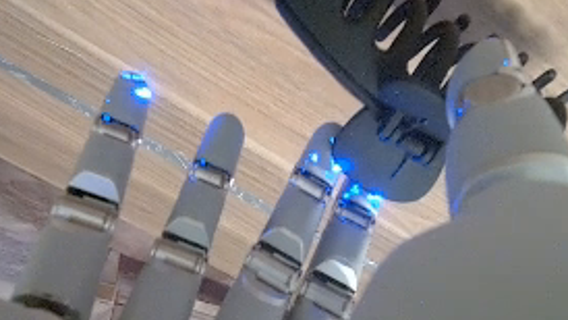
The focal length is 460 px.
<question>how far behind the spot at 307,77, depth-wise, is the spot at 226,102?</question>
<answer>41 millimeters</answer>
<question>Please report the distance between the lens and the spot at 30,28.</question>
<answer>297 millimeters</answer>
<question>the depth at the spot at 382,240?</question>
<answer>359 millimeters</answer>
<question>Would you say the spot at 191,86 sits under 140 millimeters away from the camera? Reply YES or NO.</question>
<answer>NO</answer>
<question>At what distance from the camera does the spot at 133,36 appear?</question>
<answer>268 millimeters</answer>
